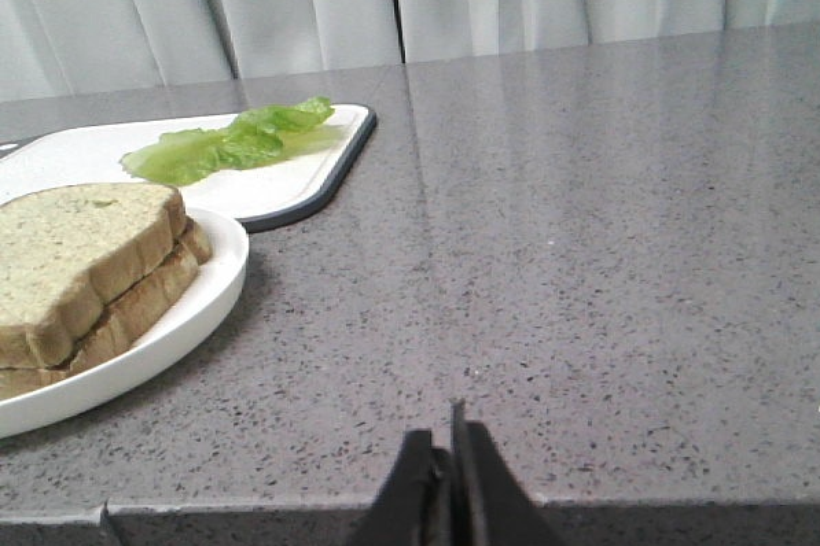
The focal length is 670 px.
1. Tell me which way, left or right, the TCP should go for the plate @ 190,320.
left
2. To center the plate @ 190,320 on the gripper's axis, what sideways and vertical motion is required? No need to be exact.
0.10 meters left, 0.03 meters down
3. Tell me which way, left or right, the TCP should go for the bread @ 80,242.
left
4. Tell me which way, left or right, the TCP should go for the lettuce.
left
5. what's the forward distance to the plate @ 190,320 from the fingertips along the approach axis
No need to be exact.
roughly 0.15 meters
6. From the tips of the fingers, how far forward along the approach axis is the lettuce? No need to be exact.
roughly 0.38 meters
